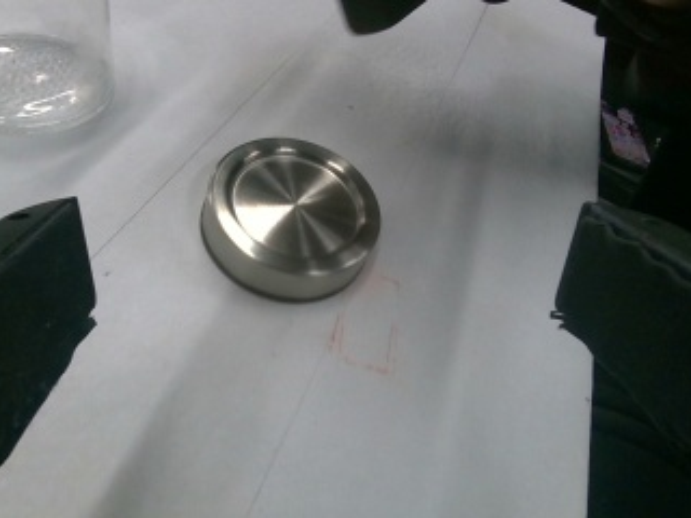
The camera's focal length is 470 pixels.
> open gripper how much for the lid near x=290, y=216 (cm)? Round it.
7 centimetres
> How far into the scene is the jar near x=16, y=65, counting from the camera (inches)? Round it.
8 inches
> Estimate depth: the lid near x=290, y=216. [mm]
186 millimetres
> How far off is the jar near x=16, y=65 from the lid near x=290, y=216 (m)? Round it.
0.14 metres
